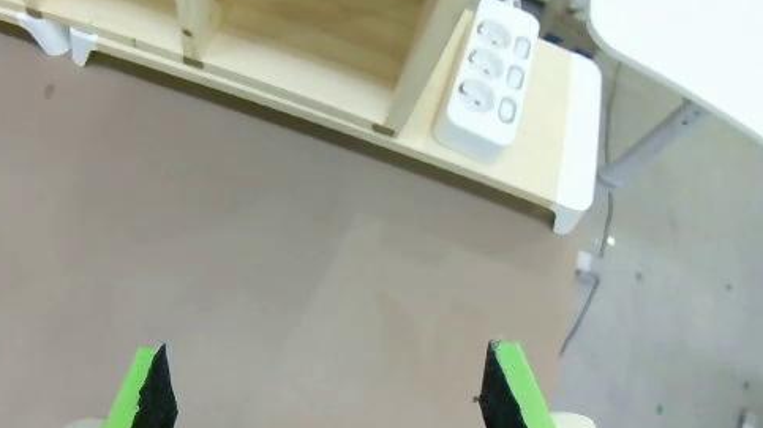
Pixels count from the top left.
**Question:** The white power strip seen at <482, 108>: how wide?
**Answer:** 6.8 centimetres.

